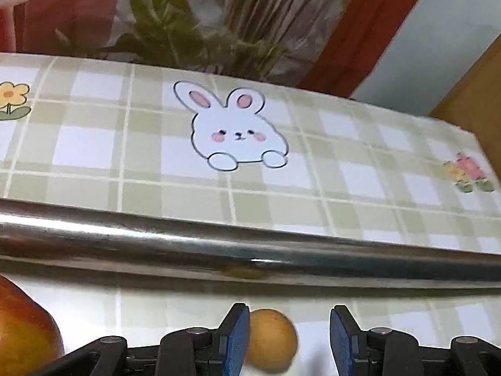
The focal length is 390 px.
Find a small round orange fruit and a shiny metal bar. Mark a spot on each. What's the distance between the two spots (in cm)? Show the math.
Small round orange fruit: at (271, 350), depth ≈ 16.7 cm
Shiny metal bar: at (163, 247), depth ≈ 16.6 cm
Offset across the image ≈ 6.5 cm
Depth offset = 16.7 − 16.6 = 0.1 cm
Straight-line distance = √(offset across the image² + depth offset²) = √(6.5² + 0.1²) = 6.5 cm
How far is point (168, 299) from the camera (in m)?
0.178
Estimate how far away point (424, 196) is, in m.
0.316
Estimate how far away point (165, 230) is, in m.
0.168
